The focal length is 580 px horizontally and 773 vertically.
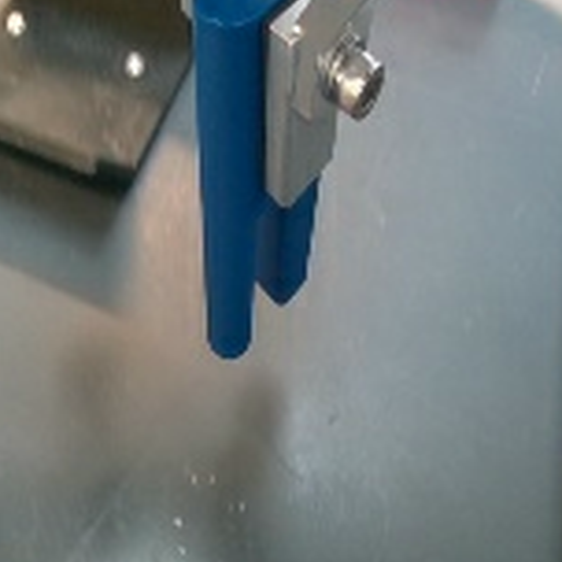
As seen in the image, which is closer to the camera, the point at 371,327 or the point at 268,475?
the point at 268,475

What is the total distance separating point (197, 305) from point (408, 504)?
0.343 ft

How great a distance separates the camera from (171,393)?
233 millimetres

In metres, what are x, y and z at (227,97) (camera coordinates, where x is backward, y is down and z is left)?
(-0.123, -0.030, 0.012)

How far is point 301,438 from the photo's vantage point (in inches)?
9.00

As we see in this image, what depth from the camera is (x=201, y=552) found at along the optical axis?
208mm

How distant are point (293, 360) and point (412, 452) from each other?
0.053 meters

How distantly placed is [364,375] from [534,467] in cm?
6.8

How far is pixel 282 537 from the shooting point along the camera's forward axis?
212 millimetres

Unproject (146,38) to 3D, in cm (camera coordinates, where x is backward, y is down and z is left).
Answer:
(-31.2, -10.1, 7.5)

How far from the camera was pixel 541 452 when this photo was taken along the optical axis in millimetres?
232

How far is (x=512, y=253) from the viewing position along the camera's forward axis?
27.3 centimetres

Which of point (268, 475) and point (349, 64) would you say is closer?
point (349, 64)

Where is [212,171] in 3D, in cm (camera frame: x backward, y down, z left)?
(-13.8, -2.0, 1.7)

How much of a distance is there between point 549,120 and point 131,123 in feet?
0.717

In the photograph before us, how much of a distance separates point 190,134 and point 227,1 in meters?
0.182

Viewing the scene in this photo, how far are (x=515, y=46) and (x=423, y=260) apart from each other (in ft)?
0.445

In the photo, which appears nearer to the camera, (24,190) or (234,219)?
(234,219)

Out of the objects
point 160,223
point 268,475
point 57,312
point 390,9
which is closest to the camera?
point 268,475

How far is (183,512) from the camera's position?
0.700 feet

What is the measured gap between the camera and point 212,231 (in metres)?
0.152

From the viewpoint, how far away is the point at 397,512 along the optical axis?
219 mm

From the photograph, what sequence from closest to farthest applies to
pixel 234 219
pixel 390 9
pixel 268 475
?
pixel 234 219 → pixel 268 475 → pixel 390 9
